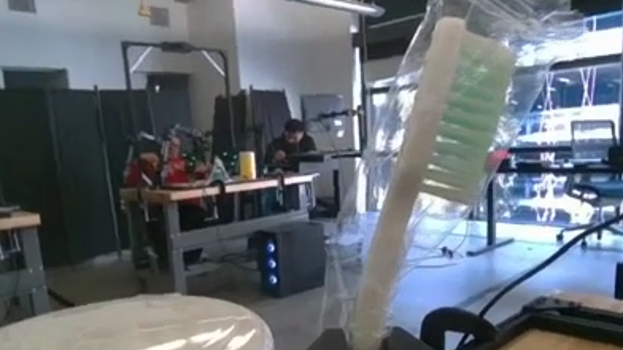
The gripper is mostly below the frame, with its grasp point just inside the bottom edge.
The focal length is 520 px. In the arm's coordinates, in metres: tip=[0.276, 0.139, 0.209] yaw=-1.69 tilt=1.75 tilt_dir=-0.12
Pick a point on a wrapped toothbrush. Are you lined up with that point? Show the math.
Wrapped toothbrush: pixel (420, 196)
Going straight down, the gripper lands: below the image
Gap right in the image ≈ 0.011 m
Gap up in the image ≈ -0.004 m
Image right, in the arm's axes = (cos(yaw), sin(yaw)) = (cos(-1.69), sin(-1.69)) = (-0.119, -0.993)
Image up, in the arm's axes = (-sin(yaw), cos(yaw)) = (0.993, -0.119)
Move = gap right × image right + gap up × image up = 0.011 × (-0.119, -0.993) + (-0.004) × (0.993, -0.119) = (-0.005, -0.010) m
Goal = tip + move = (0.276, 0.139) + (-0.005, -0.010) = (0.271, 0.129) m
Distance to move = √((-0.005)² + (-0.010)²) = 0.011 m
Lined up (within 0.02 m)? 0.011 < 0.02, so yes
